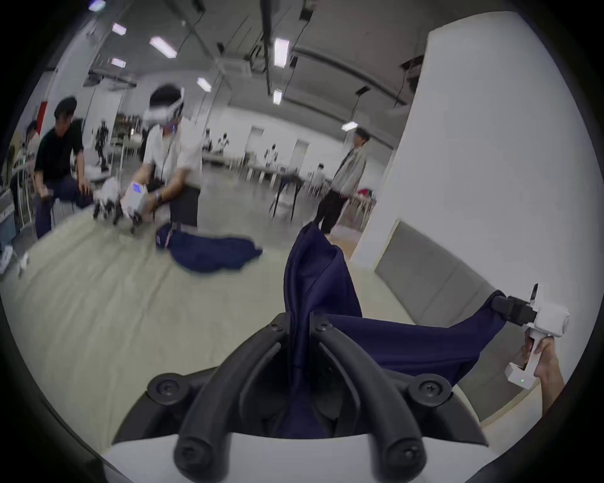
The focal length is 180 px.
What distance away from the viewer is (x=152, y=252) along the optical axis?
561mm

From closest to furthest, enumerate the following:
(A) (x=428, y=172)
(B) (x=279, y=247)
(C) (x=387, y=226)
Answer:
1. (A) (x=428, y=172)
2. (C) (x=387, y=226)
3. (B) (x=279, y=247)

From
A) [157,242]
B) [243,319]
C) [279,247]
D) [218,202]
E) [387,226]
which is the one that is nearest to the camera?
[243,319]

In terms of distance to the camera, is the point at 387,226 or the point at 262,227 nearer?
the point at 387,226

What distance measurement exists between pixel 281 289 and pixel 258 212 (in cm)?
252.2

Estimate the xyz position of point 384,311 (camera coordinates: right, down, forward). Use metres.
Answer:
(0.395, 0.333, 0.761)

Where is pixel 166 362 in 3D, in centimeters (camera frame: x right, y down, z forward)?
(-31.7, 28.1, 27.5)

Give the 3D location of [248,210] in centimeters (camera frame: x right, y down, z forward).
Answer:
(-91.5, -54.2, 294.8)

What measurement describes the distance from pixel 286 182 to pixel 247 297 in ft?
8.321

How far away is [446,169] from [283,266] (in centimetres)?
109.9

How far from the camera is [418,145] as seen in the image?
1.021 m

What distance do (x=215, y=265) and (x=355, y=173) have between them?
7.360 ft

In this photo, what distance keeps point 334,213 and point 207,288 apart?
2322mm

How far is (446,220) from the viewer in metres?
0.761

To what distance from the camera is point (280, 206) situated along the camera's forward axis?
118.54 inches

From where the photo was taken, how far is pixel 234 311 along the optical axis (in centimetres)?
50.5

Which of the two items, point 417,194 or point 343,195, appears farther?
point 343,195

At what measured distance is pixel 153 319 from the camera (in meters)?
0.350

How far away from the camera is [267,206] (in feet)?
11.558

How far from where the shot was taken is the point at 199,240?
0.715m

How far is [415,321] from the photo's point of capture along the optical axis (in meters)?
0.724

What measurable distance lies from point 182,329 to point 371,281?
0.966 m

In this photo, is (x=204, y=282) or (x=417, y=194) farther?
(x=417, y=194)
